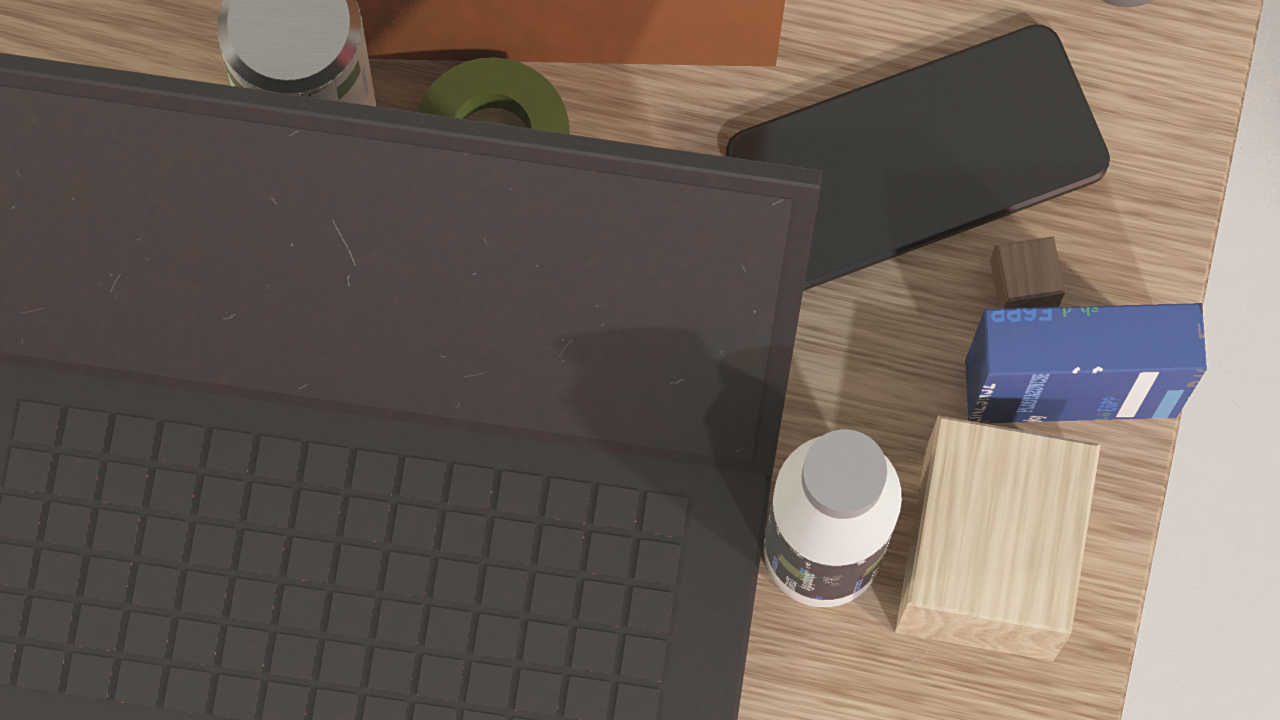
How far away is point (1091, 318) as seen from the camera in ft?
4.85

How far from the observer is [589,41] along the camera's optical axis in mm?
1558

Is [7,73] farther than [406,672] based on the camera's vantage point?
No

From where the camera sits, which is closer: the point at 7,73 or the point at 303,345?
the point at 7,73

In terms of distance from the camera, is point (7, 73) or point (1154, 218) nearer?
point (7, 73)

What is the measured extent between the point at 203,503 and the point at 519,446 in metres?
0.12

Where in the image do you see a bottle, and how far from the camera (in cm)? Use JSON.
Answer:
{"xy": [831, 518], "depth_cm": 141.5}

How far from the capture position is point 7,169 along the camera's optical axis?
1420 mm

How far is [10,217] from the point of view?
144.7 cm

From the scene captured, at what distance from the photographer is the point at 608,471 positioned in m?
1.53

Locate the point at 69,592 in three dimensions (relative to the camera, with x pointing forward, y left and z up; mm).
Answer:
(1515, 220, -90)

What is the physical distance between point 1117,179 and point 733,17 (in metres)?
0.17

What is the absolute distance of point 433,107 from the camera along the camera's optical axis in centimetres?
155.8

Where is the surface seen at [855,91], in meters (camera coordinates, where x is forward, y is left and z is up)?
(1.574, -0.086, 0.107)

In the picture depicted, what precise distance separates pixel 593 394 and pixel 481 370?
0.143 ft

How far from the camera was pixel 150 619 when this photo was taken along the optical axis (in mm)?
1512

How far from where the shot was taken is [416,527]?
1.52 m

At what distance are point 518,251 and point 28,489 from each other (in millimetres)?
237
